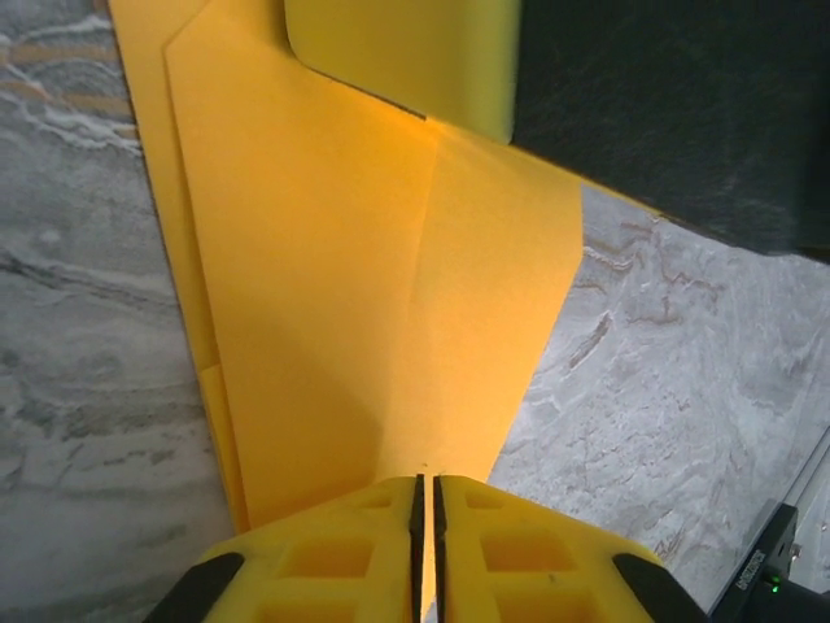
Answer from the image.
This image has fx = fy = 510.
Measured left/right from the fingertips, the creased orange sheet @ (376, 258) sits 9mm left.
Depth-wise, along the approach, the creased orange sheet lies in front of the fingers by 17mm.
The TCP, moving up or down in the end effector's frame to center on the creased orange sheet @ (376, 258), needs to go 41mm up.
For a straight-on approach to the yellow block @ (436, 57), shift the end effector 0mm right and 73mm up.
